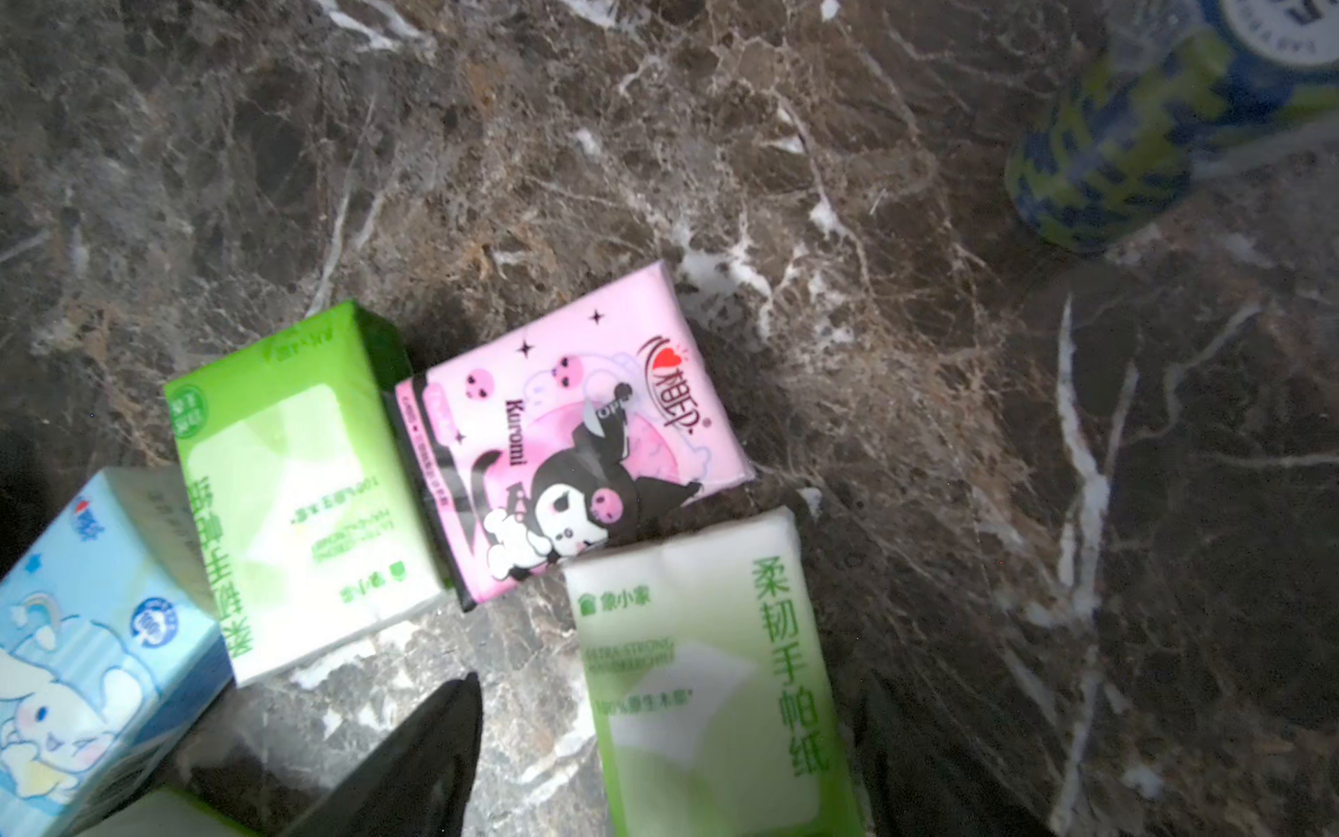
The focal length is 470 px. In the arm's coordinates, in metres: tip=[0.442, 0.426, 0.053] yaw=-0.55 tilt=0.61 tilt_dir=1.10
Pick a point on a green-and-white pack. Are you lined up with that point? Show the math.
Green-and-white pack: pixel (709, 689)
Spot straight below the gripper: (666, 692)
Error right in the image ≈ 0.008 m
Error up in the image ≈ 0.002 m
Image right, in the arm's axes = (cos(yaw), sin(yaw)) = (cos(-0.55), sin(-0.55)) = (0.853, -0.523)
Image up, in the arm's axes = (-sin(yaw), cos(yaw)) = (0.523, 0.853)
Move = error right × image right + error up × image up = 0.008 × (0.853, -0.523) + 0.002 × (0.523, 0.853) = (0.008, -0.002) m
New position = tip + move = (0.442, 0.426) + (0.008, -0.002) = (0.450, 0.424) m
Length of the move = √(0.008² + (-0.002)²) = 0.008 m
Lined up (within 0.02 m)? 0.008 < 0.02, so yes
